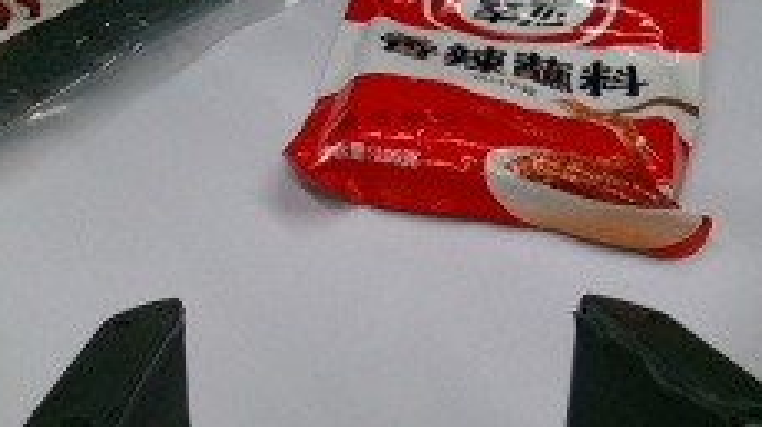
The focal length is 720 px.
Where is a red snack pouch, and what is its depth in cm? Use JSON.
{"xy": [505, 110], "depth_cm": 27.0}
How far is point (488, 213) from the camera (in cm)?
25.2
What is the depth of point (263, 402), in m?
0.211
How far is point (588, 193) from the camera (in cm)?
24.1
